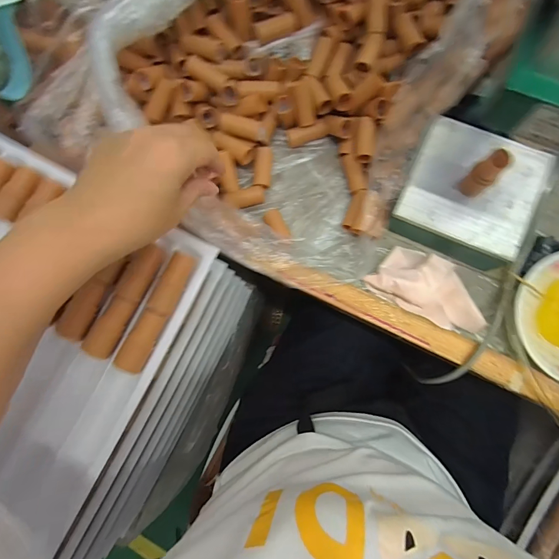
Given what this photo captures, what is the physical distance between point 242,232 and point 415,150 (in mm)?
201

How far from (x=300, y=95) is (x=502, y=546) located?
1.392 feet

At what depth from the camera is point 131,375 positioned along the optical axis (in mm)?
320

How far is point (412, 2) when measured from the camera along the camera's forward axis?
388mm

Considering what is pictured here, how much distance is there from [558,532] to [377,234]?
583 millimetres

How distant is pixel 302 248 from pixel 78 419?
10.72 inches

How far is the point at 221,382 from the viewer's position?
2.092 ft

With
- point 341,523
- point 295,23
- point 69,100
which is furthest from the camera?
point 295,23

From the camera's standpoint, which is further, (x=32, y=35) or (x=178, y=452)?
(x=178, y=452)

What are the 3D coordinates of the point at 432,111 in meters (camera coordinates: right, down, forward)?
(0.161, -0.177, 0.370)

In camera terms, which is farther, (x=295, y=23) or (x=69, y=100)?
(x=295, y=23)

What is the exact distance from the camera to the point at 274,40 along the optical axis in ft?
1.321

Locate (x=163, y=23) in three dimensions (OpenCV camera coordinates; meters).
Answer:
(-0.113, -0.250, 0.344)

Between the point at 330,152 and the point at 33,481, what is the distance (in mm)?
446

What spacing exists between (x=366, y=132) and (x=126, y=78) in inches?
10.75

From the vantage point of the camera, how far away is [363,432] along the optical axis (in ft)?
1.276

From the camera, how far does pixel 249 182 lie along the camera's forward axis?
425 millimetres

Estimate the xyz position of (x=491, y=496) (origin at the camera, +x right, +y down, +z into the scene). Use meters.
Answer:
(0.251, 0.256, 0.422)

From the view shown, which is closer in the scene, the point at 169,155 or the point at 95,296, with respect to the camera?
the point at 169,155

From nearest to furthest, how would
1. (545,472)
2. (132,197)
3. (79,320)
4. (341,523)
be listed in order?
(341,523)
(132,197)
(79,320)
(545,472)

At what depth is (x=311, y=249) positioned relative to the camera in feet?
1.317

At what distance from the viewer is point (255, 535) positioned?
0.632ft

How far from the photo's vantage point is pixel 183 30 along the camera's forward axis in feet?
1.365
